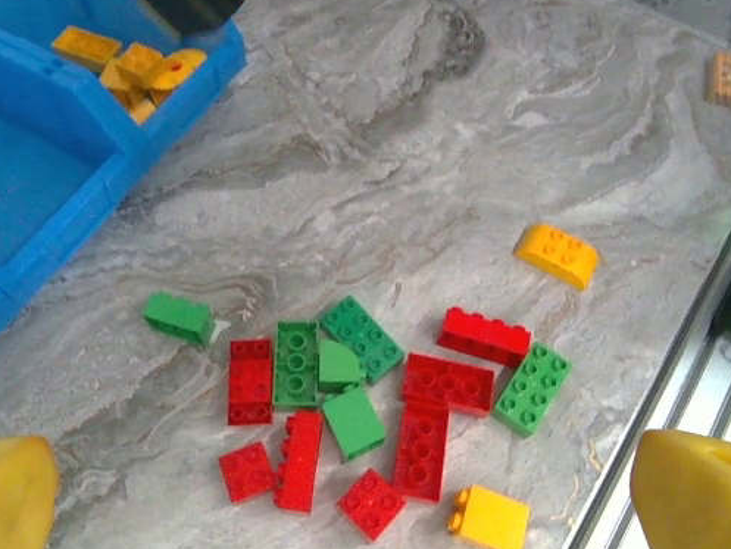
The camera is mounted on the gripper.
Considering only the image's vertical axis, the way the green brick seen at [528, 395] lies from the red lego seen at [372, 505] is up.
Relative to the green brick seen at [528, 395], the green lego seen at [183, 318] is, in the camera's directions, 10 in to the left, 2 in up and 1 in forward.
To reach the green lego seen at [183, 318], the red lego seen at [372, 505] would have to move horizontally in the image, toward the left.
